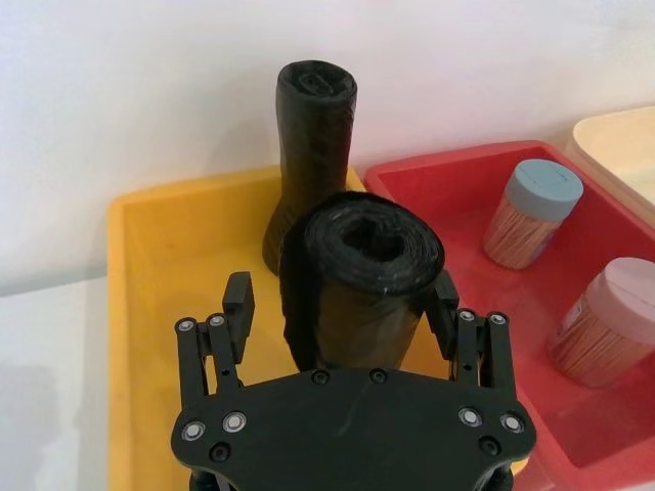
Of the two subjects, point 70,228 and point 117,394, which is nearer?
point 117,394

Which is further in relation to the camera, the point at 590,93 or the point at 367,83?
the point at 590,93

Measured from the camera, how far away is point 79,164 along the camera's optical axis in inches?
10.87

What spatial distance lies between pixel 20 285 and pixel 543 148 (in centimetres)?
46.9

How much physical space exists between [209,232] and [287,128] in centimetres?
13.7

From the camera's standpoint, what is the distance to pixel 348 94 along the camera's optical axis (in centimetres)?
21.7

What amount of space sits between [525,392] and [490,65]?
0.824ft

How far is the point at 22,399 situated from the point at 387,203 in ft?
0.866

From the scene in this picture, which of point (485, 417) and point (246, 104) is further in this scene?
point (246, 104)

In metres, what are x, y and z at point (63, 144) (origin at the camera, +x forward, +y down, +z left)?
(0.263, -0.067, 0.173)

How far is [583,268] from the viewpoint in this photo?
13.75 inches

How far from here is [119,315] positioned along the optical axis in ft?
0.761

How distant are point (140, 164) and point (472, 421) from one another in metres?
0.276

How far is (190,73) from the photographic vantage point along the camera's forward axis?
0.840 ft

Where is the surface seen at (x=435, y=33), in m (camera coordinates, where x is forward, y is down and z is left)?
(0.283, -0.151, -0.077)

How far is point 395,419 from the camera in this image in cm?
10.9

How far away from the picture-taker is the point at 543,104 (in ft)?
1.230

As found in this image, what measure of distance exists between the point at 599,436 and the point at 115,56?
15.19 inches

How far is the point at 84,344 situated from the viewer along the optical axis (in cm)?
28.5

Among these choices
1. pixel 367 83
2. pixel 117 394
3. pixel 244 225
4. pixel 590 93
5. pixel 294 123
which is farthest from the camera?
pixel 590 93

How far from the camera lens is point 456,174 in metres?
0.367

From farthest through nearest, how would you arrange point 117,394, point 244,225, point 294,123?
point 244,225 > point 294,123 > point 117,394

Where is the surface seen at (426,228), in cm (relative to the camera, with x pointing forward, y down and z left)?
(14.3, -0.6, -3.5)
